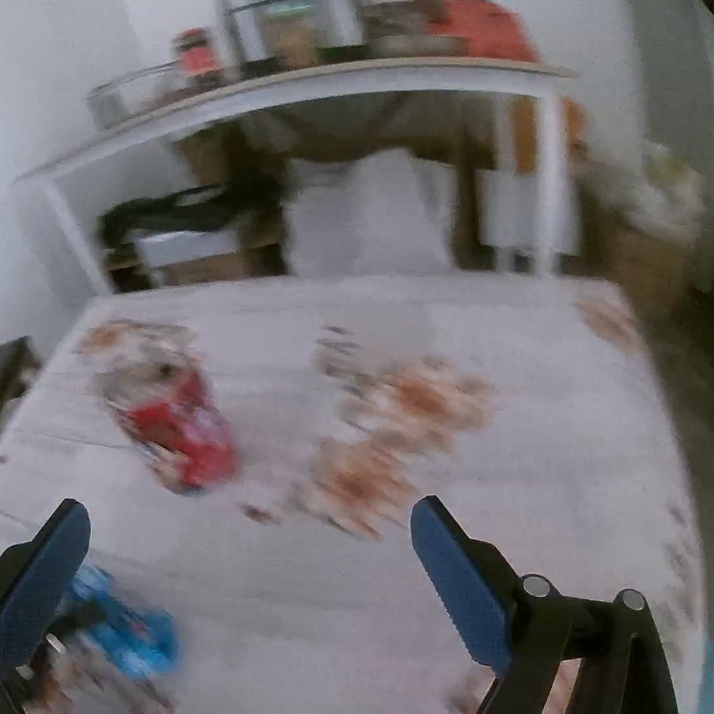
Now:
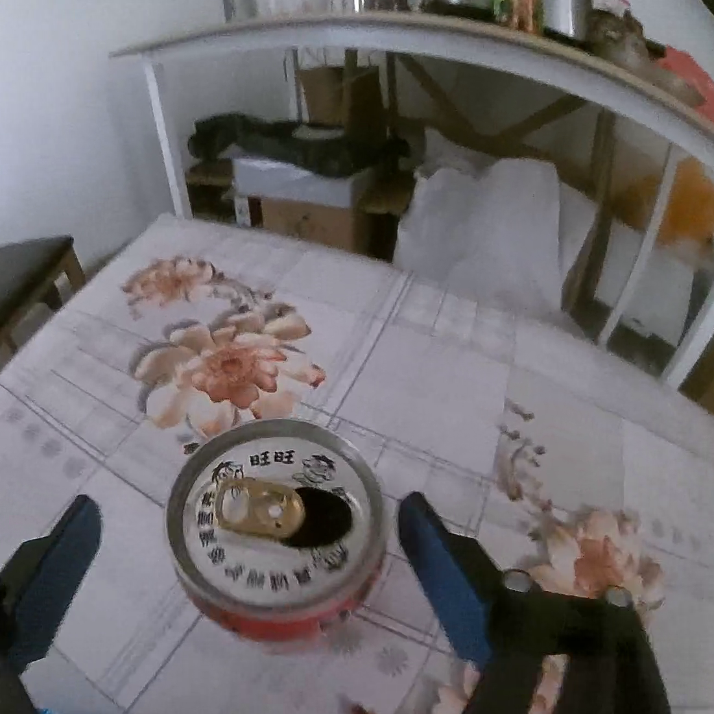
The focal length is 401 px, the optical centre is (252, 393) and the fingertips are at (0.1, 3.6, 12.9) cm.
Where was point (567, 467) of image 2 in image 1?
[376, 347]
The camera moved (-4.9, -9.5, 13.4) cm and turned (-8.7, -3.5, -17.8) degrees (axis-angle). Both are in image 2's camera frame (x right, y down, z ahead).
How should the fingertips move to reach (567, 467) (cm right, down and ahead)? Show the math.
Match in image 1: (376, 347)
Lens distortion: too large to triangulate
Estimated depth ≈ 18.1 cm
Right of the camera ≈ 18.8 cm
Down from the camera ≈ 4.4 cm
Offset = (right, down, depth) − fingertips = (18.8, 4.4, 18.1) − (0.1, 3.6, 12.9) = (18.7, 0.8, 5.2) cm
Between the fingers? no
